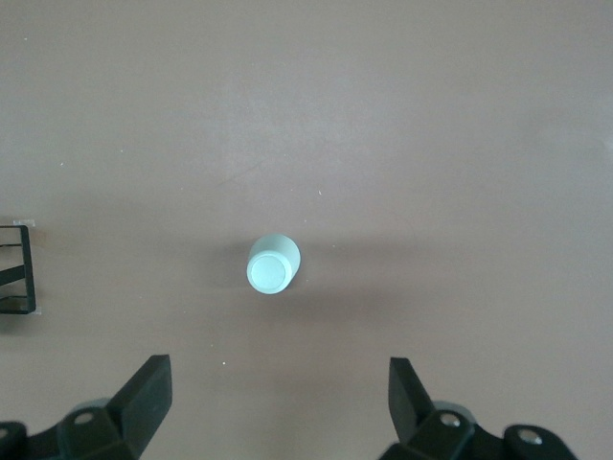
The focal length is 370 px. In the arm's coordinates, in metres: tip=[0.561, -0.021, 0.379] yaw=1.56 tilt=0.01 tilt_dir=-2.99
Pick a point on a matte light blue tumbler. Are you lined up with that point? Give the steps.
Matte light blue tumbler: at (273, 264)
Going straight down, the gripper lands at: (299, 244)
Gap right in the picture ≈ -0.031 m
Gap up in the picture ≈ -0.011 m
Picture right, in the arm's axes = (cos(yaw), sin(yaw)) = (cos(1.56), sin(1.56)) = (0.011, 1.000)
Picture up, in the arm's axes = (-sin(yaw), cos(yaw)) = (-1.000, 0.011)
Move = gap right × picture right + gap up × picture up = -0.031 × (0.011, 1.000) + (-0.011) × (-1.000, 0.011) = (0.011, -0.031) m
Goal = tip + move = (0.561, -0.021) + (0.011, -0.031) = (0.572, -0.052) m
Length of the move = √(0.011² + (-0.031)²) = 0.033 m
Lined up (within 0.02 m)? 0.033 ≥ 0.02, so no
